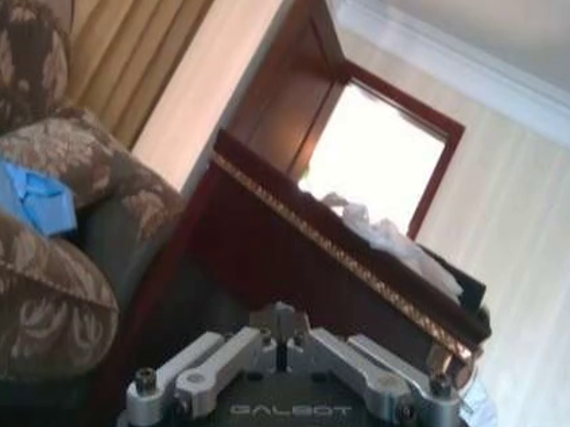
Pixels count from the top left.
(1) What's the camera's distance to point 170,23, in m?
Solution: 3.12 m
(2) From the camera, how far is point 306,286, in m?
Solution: 0.68 m
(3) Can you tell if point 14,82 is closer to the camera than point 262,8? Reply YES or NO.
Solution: YES
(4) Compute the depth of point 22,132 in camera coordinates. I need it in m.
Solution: 1.30 m
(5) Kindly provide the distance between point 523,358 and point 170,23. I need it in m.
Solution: 2.78 m
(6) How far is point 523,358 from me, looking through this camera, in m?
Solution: 2.57 m
